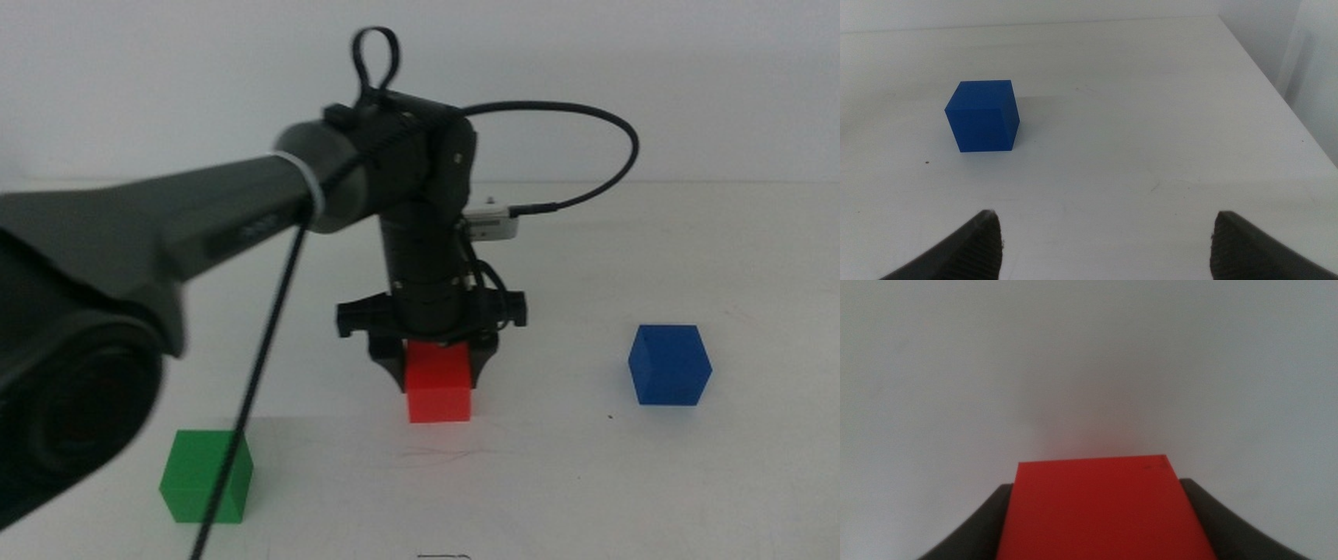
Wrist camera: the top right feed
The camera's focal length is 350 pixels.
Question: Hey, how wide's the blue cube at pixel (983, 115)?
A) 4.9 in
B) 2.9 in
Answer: B

